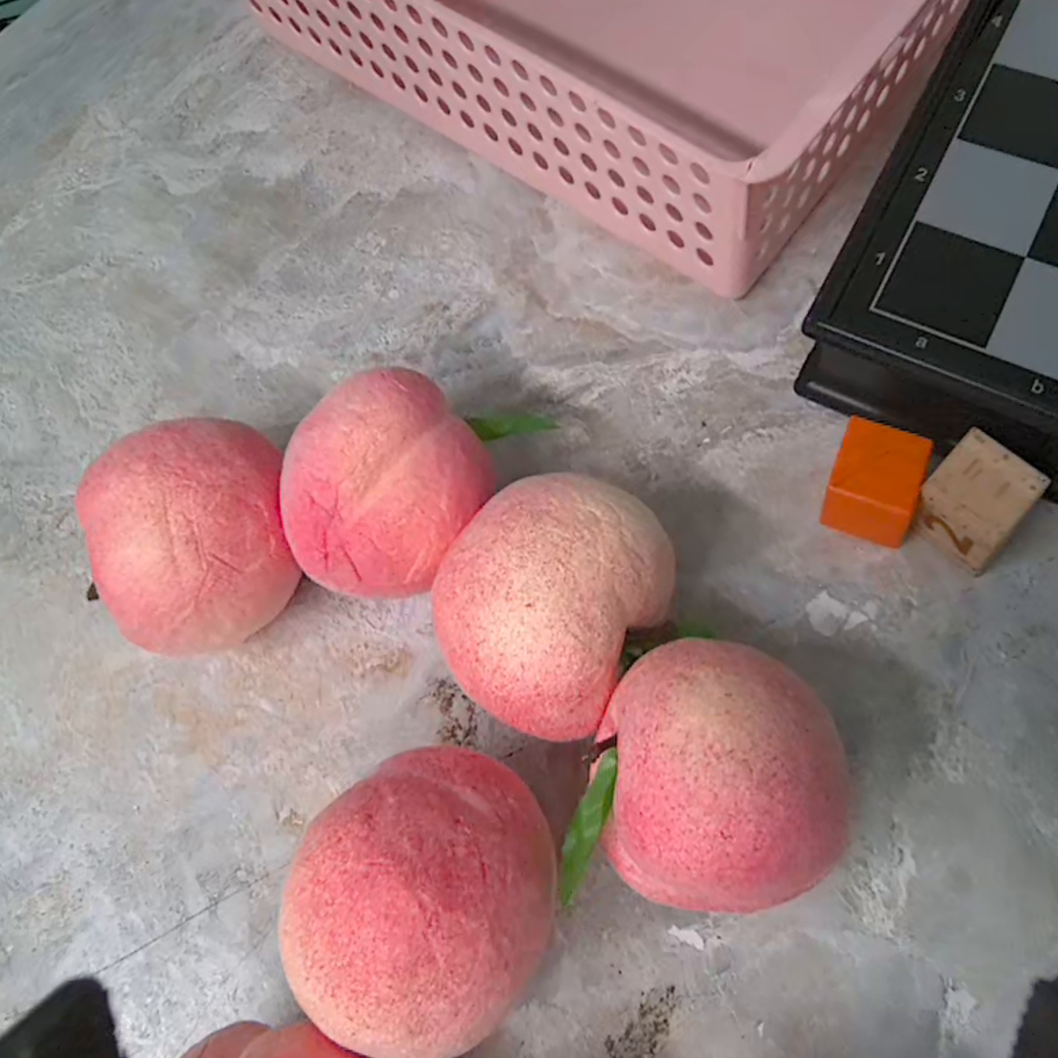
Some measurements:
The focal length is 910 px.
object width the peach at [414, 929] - 7.1 centimeters
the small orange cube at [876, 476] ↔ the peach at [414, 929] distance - 19.8 centimeters
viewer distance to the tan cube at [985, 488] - 30.3 centimeters
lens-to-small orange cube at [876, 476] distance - 31.1 centimeters
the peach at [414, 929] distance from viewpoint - 23.0 centimeters
